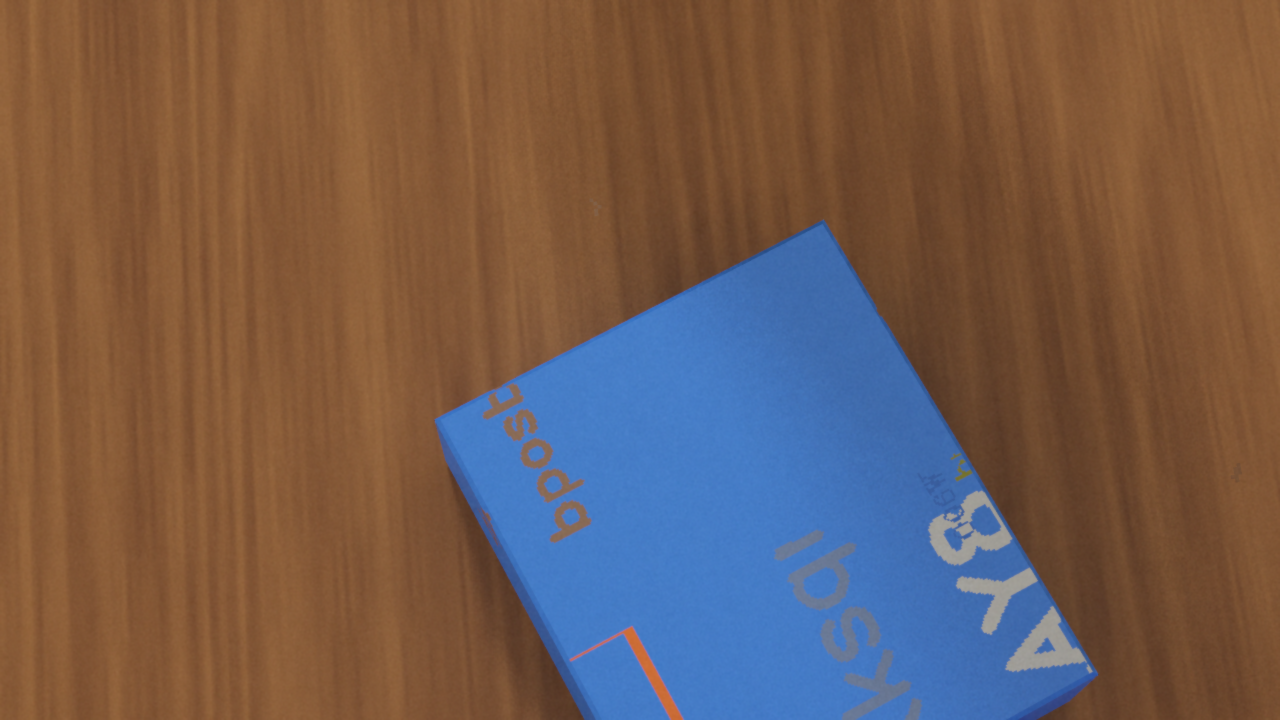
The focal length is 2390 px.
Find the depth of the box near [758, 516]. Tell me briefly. Maybe 15.2in.
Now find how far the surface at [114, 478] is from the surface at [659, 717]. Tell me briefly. Estimated: 4.3in.
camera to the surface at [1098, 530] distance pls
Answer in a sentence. I'd estimate 16.3in.
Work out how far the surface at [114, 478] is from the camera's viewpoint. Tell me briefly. Depth: 16.4in.
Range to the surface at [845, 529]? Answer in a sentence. The depth is 15.2in.
